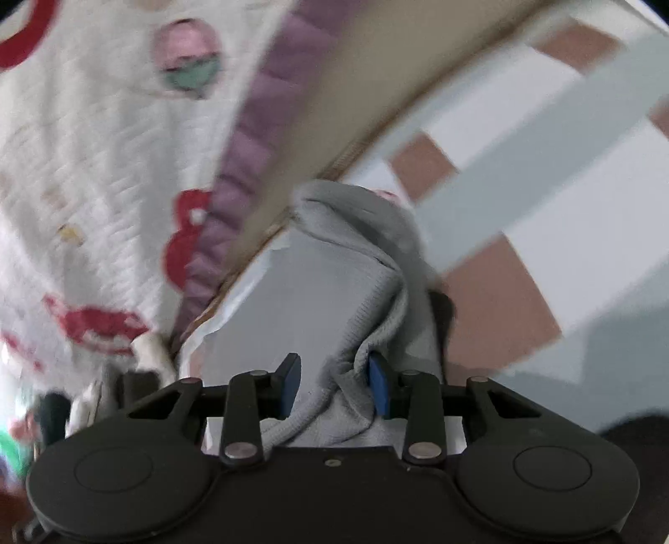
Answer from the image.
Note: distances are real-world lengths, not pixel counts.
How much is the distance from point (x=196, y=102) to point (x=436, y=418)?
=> 11.8 inches
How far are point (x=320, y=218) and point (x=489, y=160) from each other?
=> 5.0 inches
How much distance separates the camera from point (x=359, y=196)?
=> 7.5 inches
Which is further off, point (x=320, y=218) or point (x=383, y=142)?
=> point (x=383, y=142)
